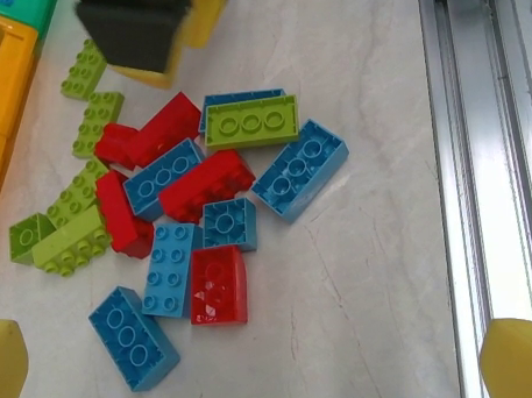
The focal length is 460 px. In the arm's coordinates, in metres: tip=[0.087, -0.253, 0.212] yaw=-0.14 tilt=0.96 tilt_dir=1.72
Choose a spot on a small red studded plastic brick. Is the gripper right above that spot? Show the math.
Small red studded plastic brick: pixel (218, 268)
Spot straight below the gripper: (381, 371)
Error right in the picture ~ -0.094 m
Error up in the picture ~ 0.064 m
Picture right, in the arm's axes = (cos(yaw), sin(yaw)) = (cos(-0.14), sin(-0.14)) = (0.990, -0.140)
Picture up, in the arm's axes = (-sin(yaw), cos(yaw)) = (0.140, 0.990)
Move = error right * picture right + error up * picture up = -0.094 * (0.990, -0.140) + 0.064 * (0.140, 0.990) = (-0.084, 0.077) m
Goal = tip + move = (0.087, -0.253) + (-0.084, 0.077) = (0.003, -0.176) m
Distance to move = sqrt((-0.084)**2 + 0.077**2) = 0.114 m
Lined up (within 0.02 m)? 0.114 >= 0.02, so no
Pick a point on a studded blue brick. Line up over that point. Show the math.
Studded blue brick: pixel (143, 187)
Spot straight below the gripper: (381, 371)
Error right in the picture ~ -0.156 m
Error up in the picture ~ 0.130 m
Picture right, in the arm's axes = (cos(yaw), sin(yaw)) = (cos(-0.14), sin(-0.14)) = (0.990, -0.140)
Picture up, in the arm's axes = (-sin(yaw), cos(yaw)) = (0.140, 0.990)
Move = error right * picture right + error up * picture up = -0.156 * (0.990, -0.140) + 0.130 * (0.140, 0.990) = (-0.136, 0.151) m
Goal = tip + move = (0.087, -0.253) + (-0.136, 0.151) = (-0.049, -0.102) m
Distance to move = sqrt((-0.136)**2 + 0.151**2) = 0.203 m
Lined up before the move (within 0.02 m)? 0.203 >= 0.02, so no
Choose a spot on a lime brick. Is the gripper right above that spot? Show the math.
Lime brick: pixel (260, 122)
Spot straight below the gripper: (381, 371)
Error right in the picture ~ -0.055 m
Error up in the picture ~ 0.154 m
Picture right, in the arm's axes = (cos(yaw), sin(yaw)) = (cos(-0.14), sin(-0.14)) = (0.990, -0.140)
Picture up, in the arm's axes = (-sin(yaw), cos(yaw)) = (0.140, 0.990)
Move = error right * picture right + error up * picture up = -0.055 * (0.990, -0.140) + 0.154 * (0.140, 0.990) = (-0.033, 0.160) m
Goal = tip + move = (0.087, -0.253) + (-0.033, 0.160) = (0.054, -0.093) m
Distance to move = sqrt((-0.033)**2 + 0.160**2) = 0.163 m
Lined up (within 0.02 m)? 0.163 >= 0.02, so no
